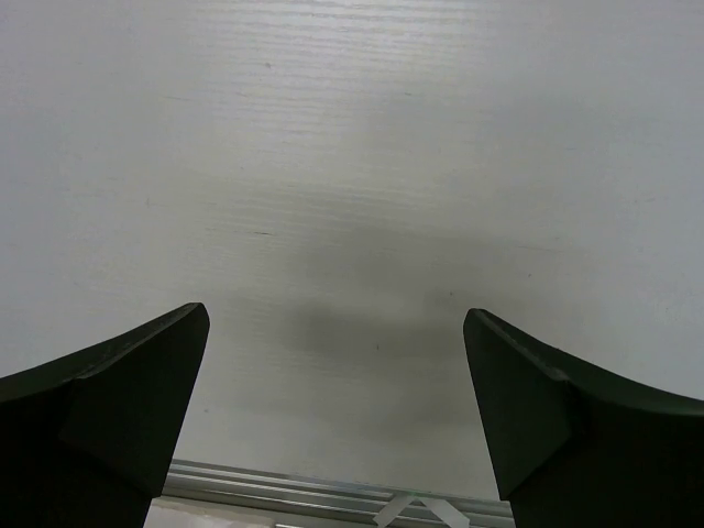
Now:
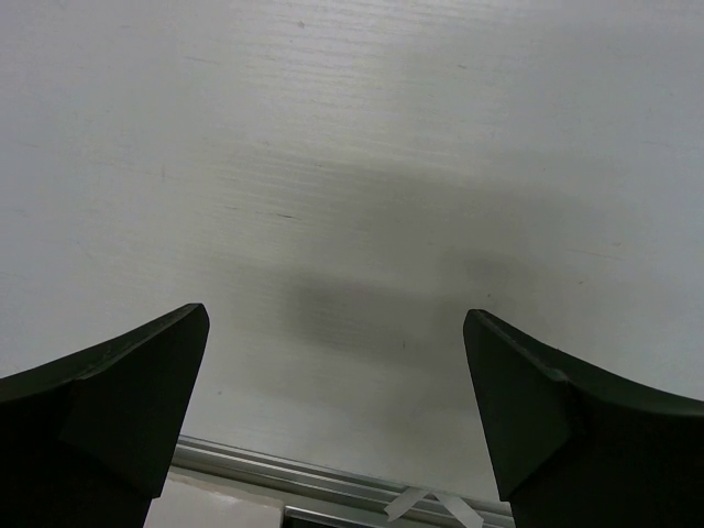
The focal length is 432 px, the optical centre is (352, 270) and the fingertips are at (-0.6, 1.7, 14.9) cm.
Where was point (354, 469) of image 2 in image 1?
[341, 477]
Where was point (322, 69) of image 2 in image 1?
[288, 102]
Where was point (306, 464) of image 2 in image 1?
[294, 481]
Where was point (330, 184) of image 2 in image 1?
[307, 212]
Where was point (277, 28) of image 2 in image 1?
[247, 68]
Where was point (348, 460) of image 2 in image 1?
[334, 470]
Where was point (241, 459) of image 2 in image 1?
[231, 482]
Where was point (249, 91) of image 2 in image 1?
[223, 124]
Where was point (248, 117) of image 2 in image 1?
[223, 147]
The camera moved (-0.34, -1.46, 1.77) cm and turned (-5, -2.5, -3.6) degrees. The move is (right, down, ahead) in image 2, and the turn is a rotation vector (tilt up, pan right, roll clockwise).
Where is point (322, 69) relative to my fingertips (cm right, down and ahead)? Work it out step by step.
Match in image 1: (288, 102)
Lens distortion: small
Without the rotation = (288, 102) rotated by (5, 2.5, 3.6) degrees = (317, 55)
Shift in y = 55 - 69 = -14 px
Pixels from centre = 55 - 270 = -215 px
Depth = (focal length * move down - pixels from centre * move ahead) / shift = (432 * (-1.46) - (-215) * 1.77) / (-14) = (-630.72 - (-380.55)) / (-14) = -250.17 / (-14) = 17.9 cm
Right of the camera = (x - centre x) * depth / focal length = (322 - 352) * 17.9 / 432 = -1.2 cm
Down from the camera = (y - centre y) * depth / focal length = (69 - 270) * 17.9 / 432 = -8.3 cm
From the fingertips = (right, down, depth) - fingertips = (-1.2, -8.3, 17.9) - (-0.6, 1.7, 14.9) = (-0.6, -10.0, 3.0) cm
Between the fingers? no
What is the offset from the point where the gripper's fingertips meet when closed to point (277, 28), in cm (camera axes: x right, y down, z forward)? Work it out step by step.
Match in image 1: (247, 68)
Lens distortion: small, but there's too little parallax to triangulate reliably
Depth: about 17.4 cm
Right of the camera: about -3.0 cm
Down from the camera: about -9.9 cm
From the fingertips = (right, down, depth) - fingertips = (-3.0, -9.9, 17.4) - (-0.6, 1.7, 14.9) = (-2.4, -11.6, 2.5) cm
Between the fingers? no
